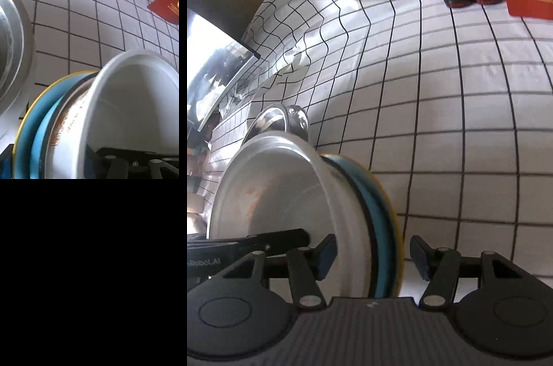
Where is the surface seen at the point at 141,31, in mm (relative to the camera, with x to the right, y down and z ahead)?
(97, -103, 358)

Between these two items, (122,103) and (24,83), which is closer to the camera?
(24,83)

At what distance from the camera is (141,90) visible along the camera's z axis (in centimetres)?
17.0

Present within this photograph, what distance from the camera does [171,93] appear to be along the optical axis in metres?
0.166

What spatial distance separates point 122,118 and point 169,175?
100 mm

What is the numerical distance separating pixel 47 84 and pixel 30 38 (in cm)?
7.5

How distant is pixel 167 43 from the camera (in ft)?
1.317

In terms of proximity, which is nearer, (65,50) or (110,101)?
(110,101)

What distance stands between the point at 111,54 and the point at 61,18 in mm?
87

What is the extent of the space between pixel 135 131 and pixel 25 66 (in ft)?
0.370

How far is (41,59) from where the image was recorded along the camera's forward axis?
0.755 ft

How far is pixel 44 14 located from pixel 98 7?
0.102 m

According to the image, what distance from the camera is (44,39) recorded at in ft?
0.790

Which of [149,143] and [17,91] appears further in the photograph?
[149,143]

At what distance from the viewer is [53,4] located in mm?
266

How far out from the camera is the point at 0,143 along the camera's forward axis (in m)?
0.178

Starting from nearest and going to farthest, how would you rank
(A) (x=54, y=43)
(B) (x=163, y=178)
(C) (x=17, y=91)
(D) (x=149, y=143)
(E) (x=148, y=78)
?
(B) (x=163, y=178) < (C) (x=17, y=91) < (E) (x=148, y=78) < (D) (x=149, y=143) < (A) (x=54, y=43)

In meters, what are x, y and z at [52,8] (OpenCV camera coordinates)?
(-0.046, -0.111, 0.263)

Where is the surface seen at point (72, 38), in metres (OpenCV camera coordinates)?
(-0.021, -0.067, 0.265)

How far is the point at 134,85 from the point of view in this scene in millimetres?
168

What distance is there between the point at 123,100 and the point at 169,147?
6.1cm

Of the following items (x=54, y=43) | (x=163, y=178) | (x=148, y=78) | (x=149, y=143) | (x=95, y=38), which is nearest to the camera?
(x=163, y=178)

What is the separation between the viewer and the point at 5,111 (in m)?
0.134
